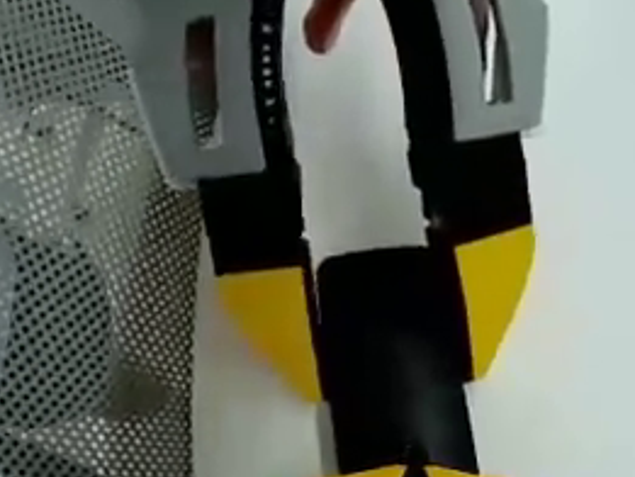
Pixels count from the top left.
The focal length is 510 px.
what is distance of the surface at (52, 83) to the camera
0.174 meters
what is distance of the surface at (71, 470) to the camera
0.146 meters
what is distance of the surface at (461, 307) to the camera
0.128 meters
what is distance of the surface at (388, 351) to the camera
0.137 meters
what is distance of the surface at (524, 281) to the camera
0.121 meters
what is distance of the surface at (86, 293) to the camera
0.170 meters
